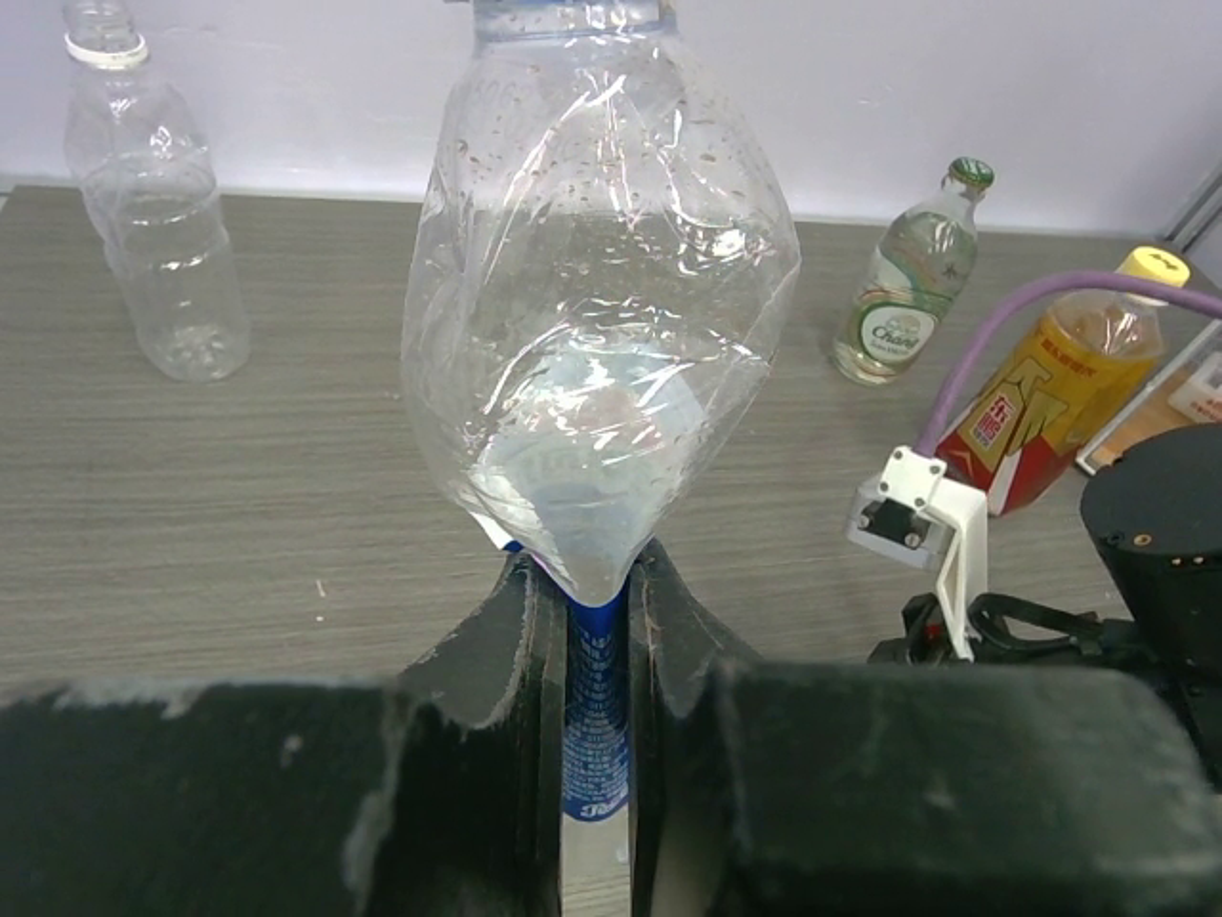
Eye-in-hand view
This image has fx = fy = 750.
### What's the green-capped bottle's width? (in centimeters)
6.1

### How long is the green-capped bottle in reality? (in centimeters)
16.7

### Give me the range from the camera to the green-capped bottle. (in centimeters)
48.6

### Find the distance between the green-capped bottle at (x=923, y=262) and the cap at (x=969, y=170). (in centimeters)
5.9

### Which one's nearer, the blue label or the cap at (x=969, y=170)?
blue label

